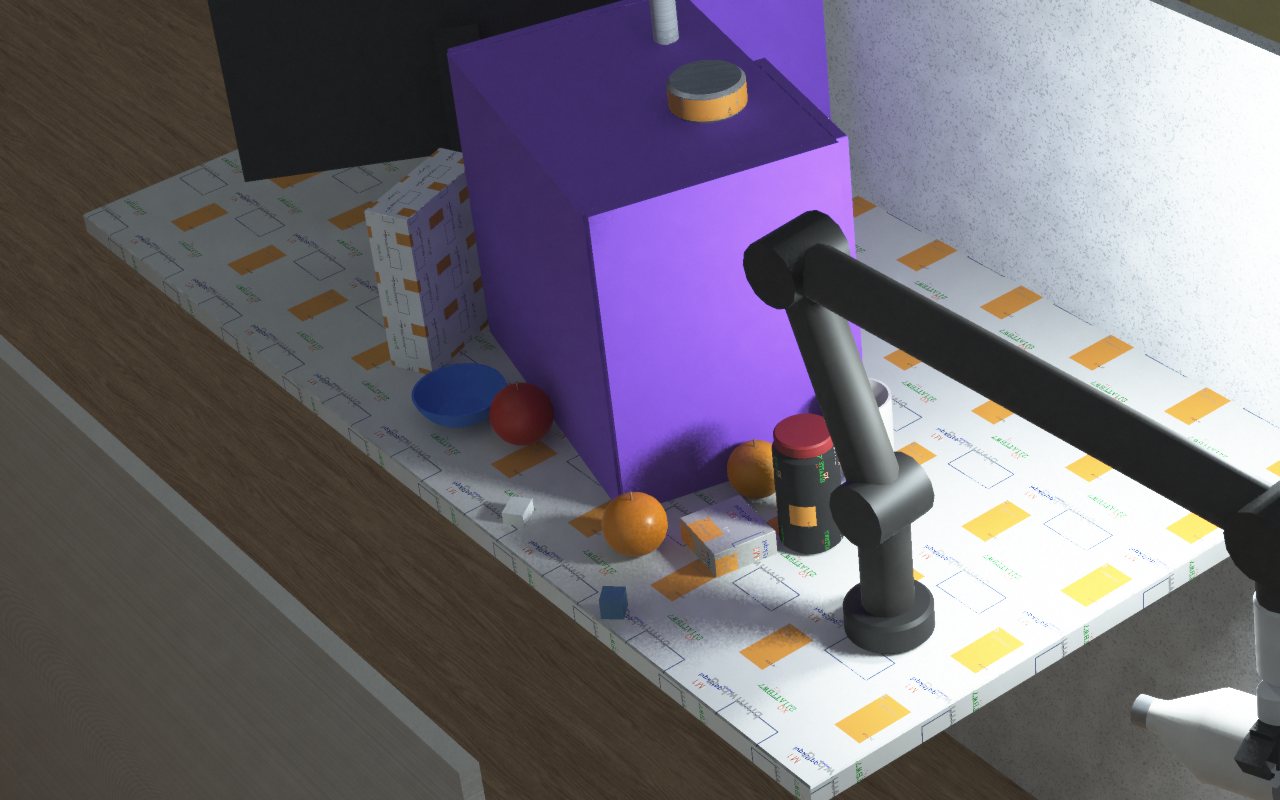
estimated depth of the block at pixel (613, 602): 290 cm.
lens-to-jar at pixel (805, 483) distance: 291 cm.
closer: pixel (179, 156) or the box at pixel (728, 536): The box at pixel (728, 536).
sensor-to-pixel (647, 522) distance: 295 cm.
pixel (396, 145) depth value: 352 cm.
